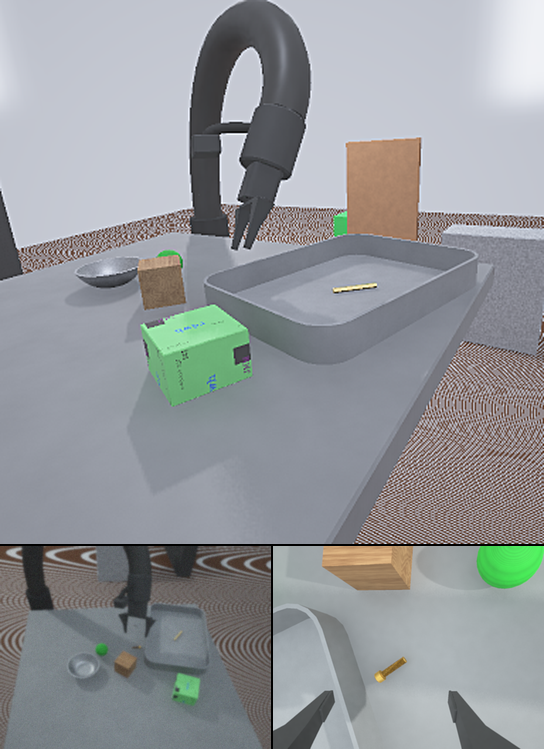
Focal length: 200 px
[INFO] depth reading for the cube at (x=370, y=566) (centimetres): 13.1
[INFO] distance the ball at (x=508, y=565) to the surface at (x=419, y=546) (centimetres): 8.1
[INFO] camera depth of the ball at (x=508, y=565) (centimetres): 12.0
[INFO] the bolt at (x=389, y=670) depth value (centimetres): 16.5
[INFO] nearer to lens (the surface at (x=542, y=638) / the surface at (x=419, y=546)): surface at (x=542, y=638)
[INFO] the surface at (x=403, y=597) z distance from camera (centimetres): 17.3
